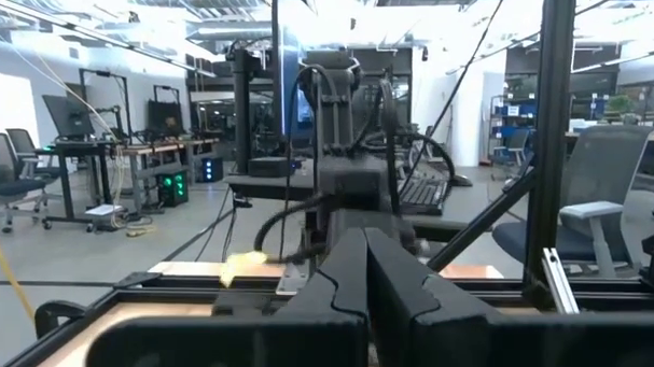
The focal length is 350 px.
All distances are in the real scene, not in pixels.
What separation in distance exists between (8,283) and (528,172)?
11.269ft

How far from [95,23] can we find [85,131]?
7.623 ft

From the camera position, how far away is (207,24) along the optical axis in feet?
17.87

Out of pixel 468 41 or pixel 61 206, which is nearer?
pixel 61 206

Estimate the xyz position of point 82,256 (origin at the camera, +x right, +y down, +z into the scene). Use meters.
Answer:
(-2.128, 0.638, 3.040)

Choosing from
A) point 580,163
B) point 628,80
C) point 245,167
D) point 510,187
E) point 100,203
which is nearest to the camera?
point 510,187

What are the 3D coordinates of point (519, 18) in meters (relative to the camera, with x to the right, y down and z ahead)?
(2.731, -2.334, 4.843)

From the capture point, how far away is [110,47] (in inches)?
200.96

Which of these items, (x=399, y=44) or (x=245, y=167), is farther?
(x=399, y=44)

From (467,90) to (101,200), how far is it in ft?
17.14

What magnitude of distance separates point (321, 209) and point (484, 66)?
572.5 cm

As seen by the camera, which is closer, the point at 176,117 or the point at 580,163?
the point at 580,163

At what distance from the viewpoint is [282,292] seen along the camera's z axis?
0.60m

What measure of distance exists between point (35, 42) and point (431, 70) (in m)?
5.45

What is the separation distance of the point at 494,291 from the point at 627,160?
1.42m

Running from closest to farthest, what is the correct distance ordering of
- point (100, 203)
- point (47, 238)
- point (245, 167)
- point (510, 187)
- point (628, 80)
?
point (510, 187), point (245, 167), point (47, 238), point (100, 203), point (628, 80)

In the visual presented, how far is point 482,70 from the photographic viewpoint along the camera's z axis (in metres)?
5.16

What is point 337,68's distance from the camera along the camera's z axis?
474mm

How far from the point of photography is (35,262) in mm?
2951

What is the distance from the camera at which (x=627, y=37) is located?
189.30 inches

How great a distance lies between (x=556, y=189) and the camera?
1.773ft

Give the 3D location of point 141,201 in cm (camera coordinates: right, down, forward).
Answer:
(-236.2, 23.4, 446.5)

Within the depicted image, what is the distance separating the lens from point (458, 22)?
5.11 meters
